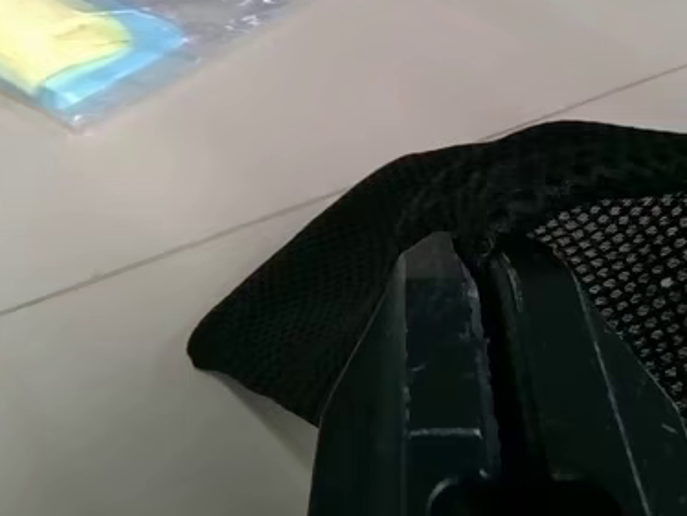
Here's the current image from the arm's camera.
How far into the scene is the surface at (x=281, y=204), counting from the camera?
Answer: 28.0 centimeters
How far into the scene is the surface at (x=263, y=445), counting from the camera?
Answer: 20.4 centimeters
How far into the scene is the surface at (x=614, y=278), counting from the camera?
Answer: 12.0 centimeters
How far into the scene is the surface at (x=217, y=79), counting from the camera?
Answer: 34.5 centimeters
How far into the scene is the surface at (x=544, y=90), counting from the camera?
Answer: 36.5 centimeters
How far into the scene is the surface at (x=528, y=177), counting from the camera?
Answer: 9.6 centimeters
